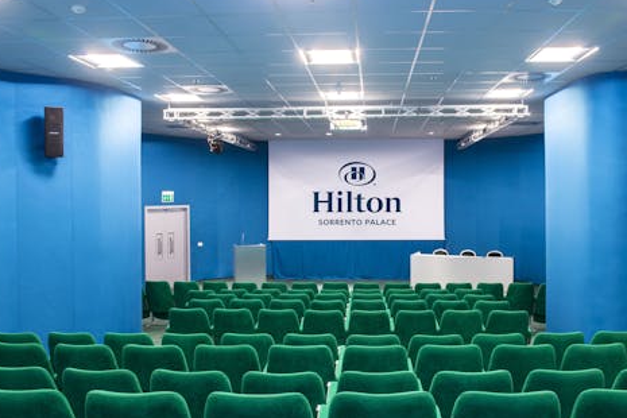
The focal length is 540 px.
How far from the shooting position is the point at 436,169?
1634 centimetres

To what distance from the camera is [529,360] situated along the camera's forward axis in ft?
14.2

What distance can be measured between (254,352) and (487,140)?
1425 centimetres

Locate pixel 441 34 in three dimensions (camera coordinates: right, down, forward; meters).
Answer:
(1.53, -2.09, 6.40)

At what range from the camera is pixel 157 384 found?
3729mm

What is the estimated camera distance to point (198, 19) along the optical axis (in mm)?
5981

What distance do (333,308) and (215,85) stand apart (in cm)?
452

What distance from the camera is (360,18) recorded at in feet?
19.2

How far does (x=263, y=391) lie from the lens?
350 centimetres

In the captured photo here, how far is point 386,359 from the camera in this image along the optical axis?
451 cm

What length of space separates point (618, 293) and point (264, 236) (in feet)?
39.2

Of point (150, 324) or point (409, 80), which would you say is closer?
point (409, 80)

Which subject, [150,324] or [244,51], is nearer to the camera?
[244,51]

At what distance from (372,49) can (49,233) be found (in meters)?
5.82

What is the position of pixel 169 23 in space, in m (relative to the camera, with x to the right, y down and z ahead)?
(-1.60, -2.06, 6.14)

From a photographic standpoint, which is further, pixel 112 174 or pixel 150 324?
pixel 150 324

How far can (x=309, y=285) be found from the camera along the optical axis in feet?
34.6

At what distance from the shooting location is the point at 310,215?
668 inches

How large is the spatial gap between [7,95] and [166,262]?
8.51m

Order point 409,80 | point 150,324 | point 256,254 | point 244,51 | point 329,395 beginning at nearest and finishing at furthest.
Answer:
point 329,395 → point 244,51 → point 409,80 → point 150,324 → point 256,254

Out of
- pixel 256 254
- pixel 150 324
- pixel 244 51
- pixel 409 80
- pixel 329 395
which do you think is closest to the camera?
pixel 329 395

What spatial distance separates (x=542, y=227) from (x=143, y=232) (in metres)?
11.6

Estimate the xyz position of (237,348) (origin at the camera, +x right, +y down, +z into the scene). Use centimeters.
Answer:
(-61, 114, 451)
